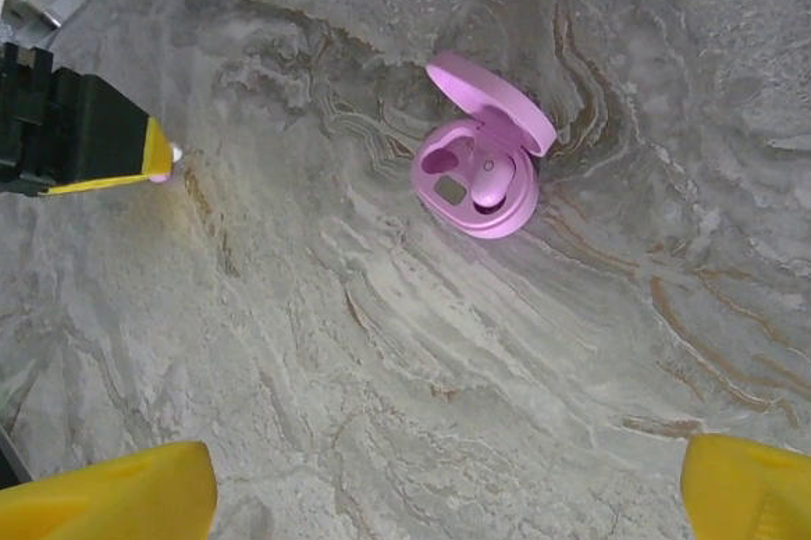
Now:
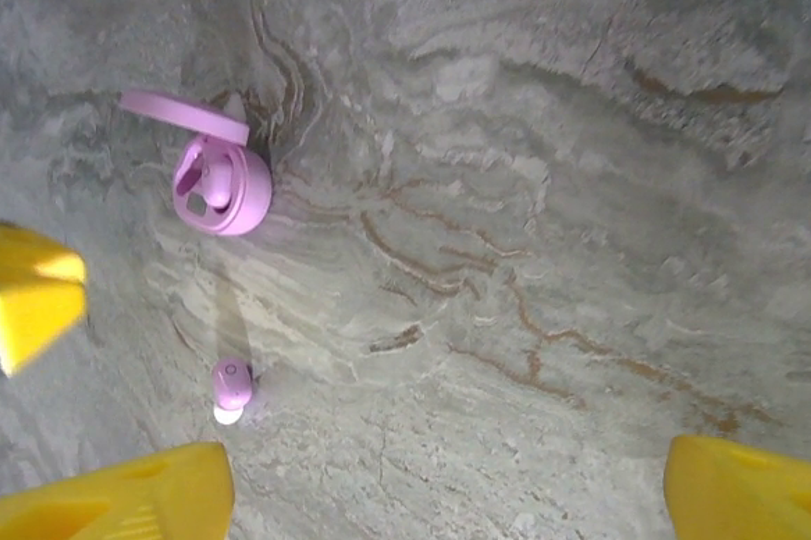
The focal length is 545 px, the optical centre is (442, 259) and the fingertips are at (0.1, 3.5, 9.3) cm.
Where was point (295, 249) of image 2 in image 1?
[546, 280]
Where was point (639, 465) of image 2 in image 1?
out of view
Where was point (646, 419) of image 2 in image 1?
out of view
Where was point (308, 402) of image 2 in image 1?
[515, 445]
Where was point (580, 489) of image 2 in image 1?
out of view
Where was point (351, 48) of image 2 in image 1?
[685, 103]
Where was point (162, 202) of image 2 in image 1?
[368, 160]
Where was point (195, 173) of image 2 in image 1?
[447, 154]
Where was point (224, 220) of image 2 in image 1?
[485, 222]
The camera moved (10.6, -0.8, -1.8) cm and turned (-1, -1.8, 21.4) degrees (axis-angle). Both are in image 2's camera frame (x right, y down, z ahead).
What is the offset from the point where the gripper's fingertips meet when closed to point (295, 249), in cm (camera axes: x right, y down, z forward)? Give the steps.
In image 1: (546, 280)
Lens distortion: small
With the camera's turn undone = (546, 280) rotated by (1, 1.8, -21.4) degrees = (562, 228)
Disparity in x = 562 - 295 = 267 px
Pixels from centre = 562 - 442 = 120 px
Depth = (focal length * move right - pixels from centre * move ahead) / disparity = (545 * 10.6 - 120 * (-1.8)) / 267 = (5777 - (-216)) / 267 = 5993 / 267 = 22.4 cm
Right of the camera = (x - centre x) * depth / focal length = (295 - 442) * 22.4 / 545 = -6.0 cm
Down from the camera = (y - centre y) * depth / focal length = (249 - 259) * 22.4 / 545 = -0.4 cm
Offset = (right, down, depth) - fingertips = (-6.0, -0.4, 22.4) - (0.1, 3.5, 9.3) = (-6.1, -3.9, 13.1) cm
Between the fingers? no
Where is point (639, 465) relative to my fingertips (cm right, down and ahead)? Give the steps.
In image 1: out of view, so can't triangulate
Estimated depth ~ 13.9 cm
Right of the camera = (x - centre x) * depth / focal length = (639 - 442) * 13.9 / 545 = 5.0 cm
Down from the camera = (y - centre y) * depth / focal length = (465 - 259) * 13.9 / 545 = 5.3 cm
Offset = (right, down, depth) - fingertips = (5.0, 5.3, 13.9) - (0.1, 3.5, 9.3) = (4.9, 1.8, 4.6) cm
Between the fingers? no
